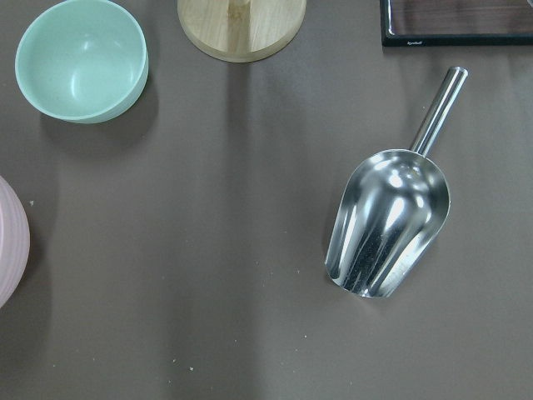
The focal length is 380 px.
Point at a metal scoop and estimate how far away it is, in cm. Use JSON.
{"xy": [395, 203], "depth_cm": 36.8}
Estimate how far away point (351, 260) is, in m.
0.375
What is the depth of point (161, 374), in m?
0.383
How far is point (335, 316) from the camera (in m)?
0.386
